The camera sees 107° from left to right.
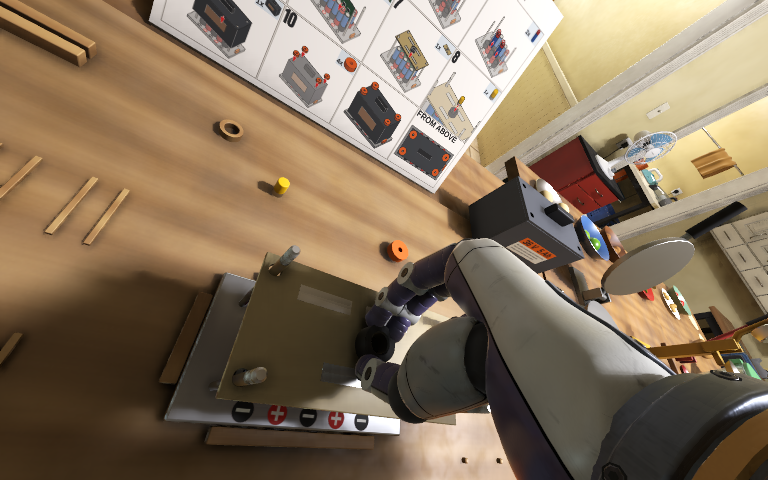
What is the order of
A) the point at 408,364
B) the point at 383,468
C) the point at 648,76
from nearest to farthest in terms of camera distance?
the point at 408,364 < the point at 383,468 < the point at 648,76

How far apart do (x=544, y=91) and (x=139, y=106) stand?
304.7 centimetres

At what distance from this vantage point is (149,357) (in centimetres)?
19.2

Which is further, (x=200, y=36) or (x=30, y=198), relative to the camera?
(x=200, y=36)

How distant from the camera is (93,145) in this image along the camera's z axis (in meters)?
0.22

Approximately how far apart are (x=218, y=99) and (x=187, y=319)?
0.23 meters

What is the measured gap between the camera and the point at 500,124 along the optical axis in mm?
2846

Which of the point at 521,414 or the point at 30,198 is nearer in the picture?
the point at 521,414

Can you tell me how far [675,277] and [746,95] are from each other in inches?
83.60

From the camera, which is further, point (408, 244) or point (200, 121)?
point (408, 244)

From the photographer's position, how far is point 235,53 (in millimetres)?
335

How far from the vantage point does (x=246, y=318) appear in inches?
6.06

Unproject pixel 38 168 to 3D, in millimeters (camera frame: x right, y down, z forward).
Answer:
(-239, -50, 198)

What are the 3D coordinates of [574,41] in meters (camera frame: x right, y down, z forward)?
(1.654, -1.724, 2.477)

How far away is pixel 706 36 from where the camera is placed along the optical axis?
5.135 ft

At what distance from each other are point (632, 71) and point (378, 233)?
2.41 meters

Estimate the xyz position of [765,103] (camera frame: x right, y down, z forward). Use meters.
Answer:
(4.142, -1.482, 3.098)

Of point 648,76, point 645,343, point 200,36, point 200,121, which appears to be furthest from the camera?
point 648,76

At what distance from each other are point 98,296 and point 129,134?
139 mm

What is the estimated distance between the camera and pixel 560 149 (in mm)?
2214

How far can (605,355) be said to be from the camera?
0.214 feet

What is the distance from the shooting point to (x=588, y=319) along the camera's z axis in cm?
7.8

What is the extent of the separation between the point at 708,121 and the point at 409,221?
9.148ft
